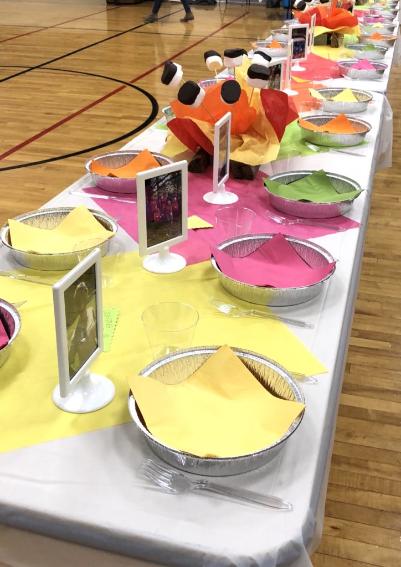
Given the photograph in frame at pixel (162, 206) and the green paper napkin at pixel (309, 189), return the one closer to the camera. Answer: Should be the photograph in frame.
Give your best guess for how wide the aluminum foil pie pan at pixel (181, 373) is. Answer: Something like 0.8 ft.
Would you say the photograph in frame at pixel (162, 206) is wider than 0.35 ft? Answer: Nope.
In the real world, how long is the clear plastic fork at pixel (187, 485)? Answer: I'd put the clear plastic fork at pixel (187, 485) at 0.6 ft.
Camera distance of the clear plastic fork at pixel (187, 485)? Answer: It's about 3.8 ft away.
